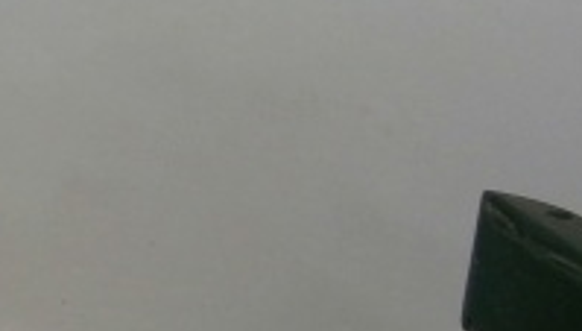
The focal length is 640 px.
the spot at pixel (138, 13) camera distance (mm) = 250
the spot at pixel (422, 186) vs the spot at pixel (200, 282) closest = spot at pixel (200, 282)
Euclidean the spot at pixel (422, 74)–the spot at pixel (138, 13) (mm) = 111
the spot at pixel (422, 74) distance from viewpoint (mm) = 246
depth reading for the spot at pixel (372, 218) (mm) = 210
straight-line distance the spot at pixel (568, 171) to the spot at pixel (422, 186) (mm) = 49
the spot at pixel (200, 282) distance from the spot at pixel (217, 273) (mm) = 6
